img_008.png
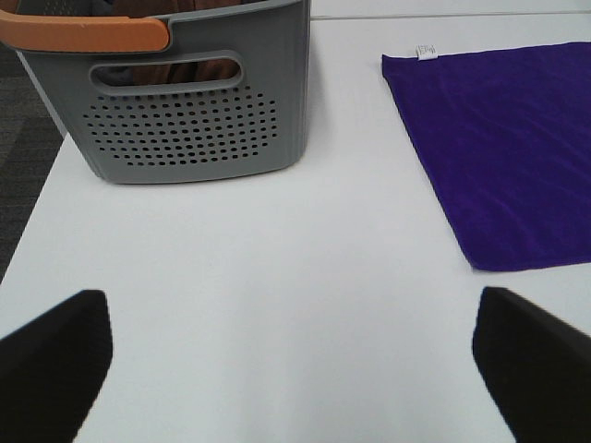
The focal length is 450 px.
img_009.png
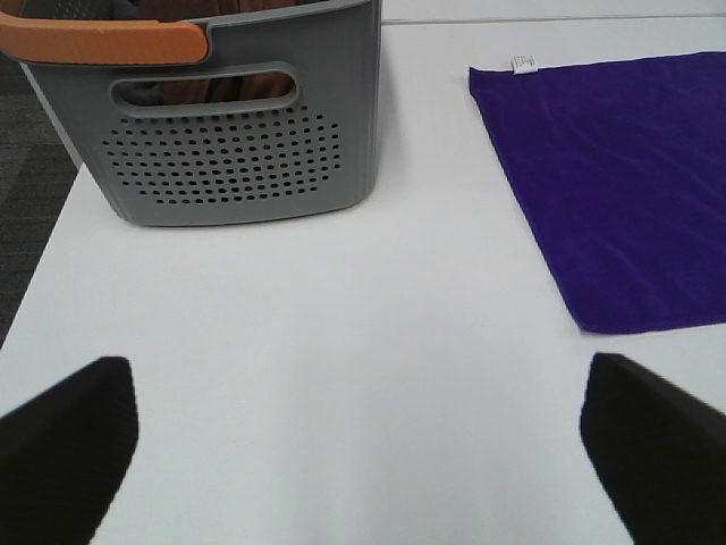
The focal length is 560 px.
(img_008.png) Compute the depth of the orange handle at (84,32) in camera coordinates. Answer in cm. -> 32.4 cm
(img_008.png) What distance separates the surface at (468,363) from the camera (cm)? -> 35.6 cm
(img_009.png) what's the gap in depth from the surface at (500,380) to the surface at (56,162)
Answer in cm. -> 131.9 cm
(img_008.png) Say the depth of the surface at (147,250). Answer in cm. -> 42.8 cm
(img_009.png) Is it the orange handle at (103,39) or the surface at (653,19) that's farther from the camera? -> the surface at (653,19)
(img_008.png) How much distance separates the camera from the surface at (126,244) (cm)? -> 43.3 cm
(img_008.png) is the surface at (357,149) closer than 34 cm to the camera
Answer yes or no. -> no
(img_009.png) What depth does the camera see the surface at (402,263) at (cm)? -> 45.1 cm
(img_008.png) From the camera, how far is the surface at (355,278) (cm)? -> 40.5 cm
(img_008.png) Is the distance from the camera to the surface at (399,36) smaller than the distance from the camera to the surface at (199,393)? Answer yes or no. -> no
